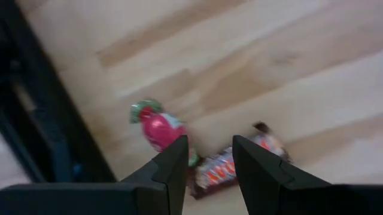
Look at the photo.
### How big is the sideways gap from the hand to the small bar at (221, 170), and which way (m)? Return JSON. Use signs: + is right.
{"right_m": 0.013}

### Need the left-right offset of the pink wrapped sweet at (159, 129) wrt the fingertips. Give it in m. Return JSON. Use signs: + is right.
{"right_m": -0.038}

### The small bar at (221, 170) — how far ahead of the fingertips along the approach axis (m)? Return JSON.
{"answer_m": 0.036}

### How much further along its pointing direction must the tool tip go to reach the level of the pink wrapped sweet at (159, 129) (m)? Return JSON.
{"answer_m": 0.048}

